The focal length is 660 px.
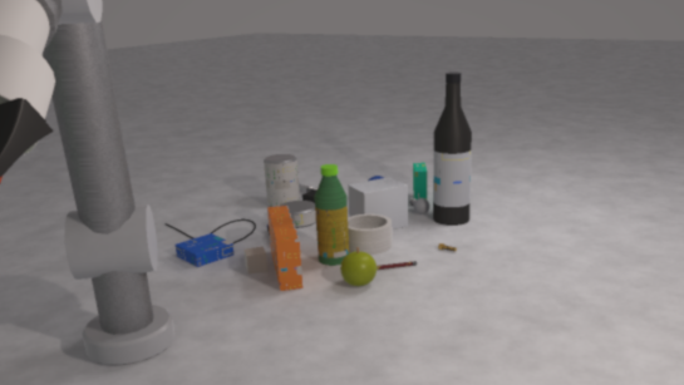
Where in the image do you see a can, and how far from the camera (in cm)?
[301, 212], 136.0 cm

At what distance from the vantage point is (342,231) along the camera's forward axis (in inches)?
45.72

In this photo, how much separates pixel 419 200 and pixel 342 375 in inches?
24.86

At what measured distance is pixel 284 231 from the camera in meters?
1.097

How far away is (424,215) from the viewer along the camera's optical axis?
55.58 inches

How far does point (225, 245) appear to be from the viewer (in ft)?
4.020

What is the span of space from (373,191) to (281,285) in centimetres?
30.7

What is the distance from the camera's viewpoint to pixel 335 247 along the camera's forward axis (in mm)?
1164

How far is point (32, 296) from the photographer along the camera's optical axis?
111.1 cm

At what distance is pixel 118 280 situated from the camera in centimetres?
87.6

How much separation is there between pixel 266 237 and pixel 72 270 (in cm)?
50.9

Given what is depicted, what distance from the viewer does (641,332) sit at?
89.8 cm

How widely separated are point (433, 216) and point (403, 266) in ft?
0.818

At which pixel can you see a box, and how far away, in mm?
(285, 248), 1064 mm

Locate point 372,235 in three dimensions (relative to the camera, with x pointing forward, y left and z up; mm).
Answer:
(1203, -55, -79)

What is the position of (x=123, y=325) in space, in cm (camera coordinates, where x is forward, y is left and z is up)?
(89.4, 29.3, -18.0)
